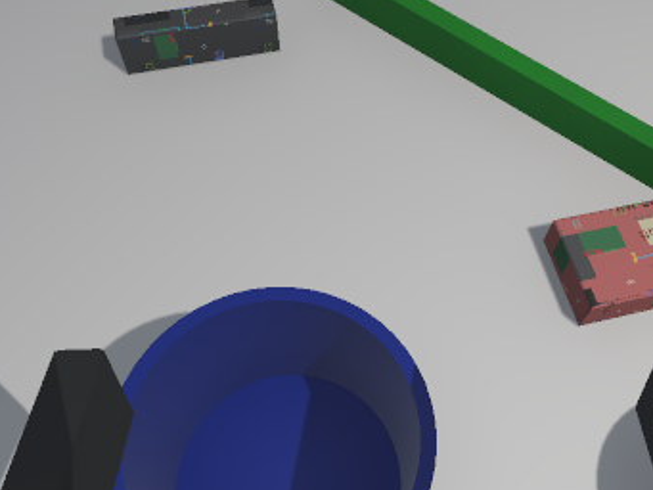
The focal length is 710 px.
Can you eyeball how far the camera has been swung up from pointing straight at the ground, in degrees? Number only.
29
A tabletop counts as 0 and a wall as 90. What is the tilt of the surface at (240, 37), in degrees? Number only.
90
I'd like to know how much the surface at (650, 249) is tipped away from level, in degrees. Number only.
0
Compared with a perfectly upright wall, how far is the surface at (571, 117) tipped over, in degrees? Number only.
0
